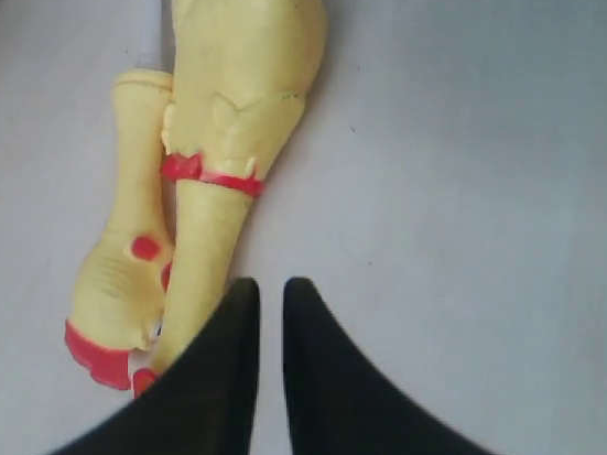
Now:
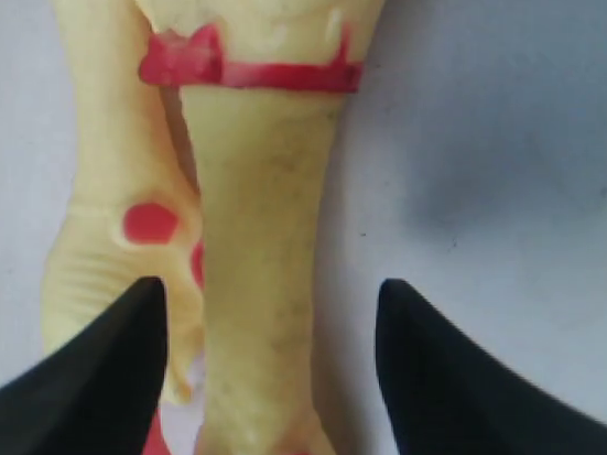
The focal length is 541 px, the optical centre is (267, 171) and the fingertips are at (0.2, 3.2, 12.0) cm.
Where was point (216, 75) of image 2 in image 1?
[197, 176]
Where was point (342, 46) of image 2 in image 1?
[253, 172]
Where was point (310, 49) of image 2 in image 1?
[239, 171]
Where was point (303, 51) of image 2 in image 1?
[236, 171]
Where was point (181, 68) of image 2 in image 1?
[182, 171]
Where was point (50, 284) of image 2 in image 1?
[86, 271]
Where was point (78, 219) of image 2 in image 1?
[108, 241]
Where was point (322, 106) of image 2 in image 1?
[240, 194]
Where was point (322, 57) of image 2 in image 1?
[244, 175]
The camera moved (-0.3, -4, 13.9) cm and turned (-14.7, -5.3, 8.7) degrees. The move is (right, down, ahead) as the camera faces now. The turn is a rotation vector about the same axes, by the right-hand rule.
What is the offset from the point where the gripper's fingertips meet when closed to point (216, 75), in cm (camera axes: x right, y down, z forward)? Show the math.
Same point in image 1: (197, 176)
Lens distortion: small, but the shift is too small to rely on once the turn is undone
Depth by eye ≈ 11.8 cm
Right of the camera = (x − centre x) × depth / focal length = (216 − 267) × 11.8 / 541 = -1.1 cm
Down from the camera = (y − centre y) × depth / focal length = (75 − 171) × 11.8 / 541 = -2.1 cm
Offset = (right, down, depth) − fingertips = (-1.1, -2.1, 11.8) − (0.2, 3.2, 12.0) = (-1.3, -5.3, -0.2) cm
Is that point where the fingertips would close? no
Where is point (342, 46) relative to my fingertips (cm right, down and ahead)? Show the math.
Same point in image 1: (253, 172)
Lens distortion: small
Corrected for the turn = (253, 172) rotated by (14.7, 5.3, -8.7) degrees = (293, 29)
Parallax in x = 293 − 342 = -49 px
Pixels from centre = 293 − 267 = 26 px
Depth = (focal length × move right − pixels from centre × move ahead) / parallax = (541 × (-0.3) − 26 × 13.9) / (-49) = (-162.3 − 361.4) / (-49) = -523.7 / (-49) = 10.7 cm
Right of the camera = (x − centre x) × depth / focal length = (342 − 267) × 10.7 / 541 = 1.5 cm
Down from the camera = (y − centre y) × depth / focal length = (46 − 171) × 10.7 / 541 = -2.5 cm
Offset = (right, down, depth) − fingertips = (1.5, -2.5, 10.7) − (0.2, 3.2, 12.0) = (1.3, -5.7, -1.3) cm
Is that point where the fingertips would close? no
